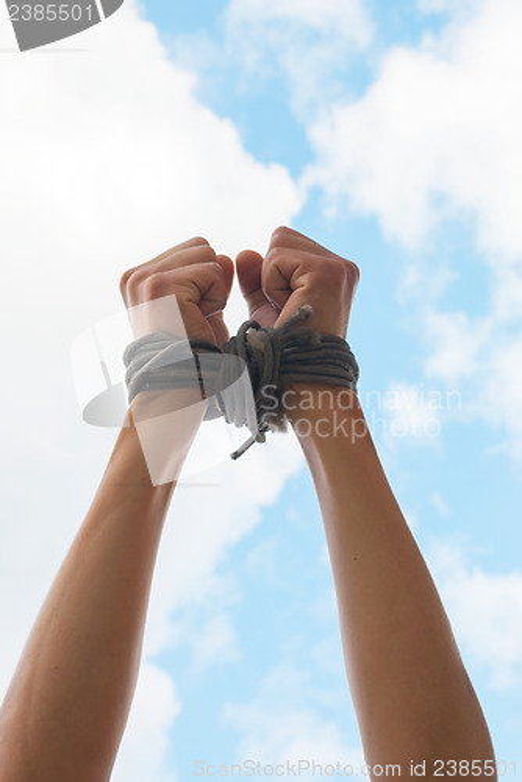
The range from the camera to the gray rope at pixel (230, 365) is 986 millimeters.
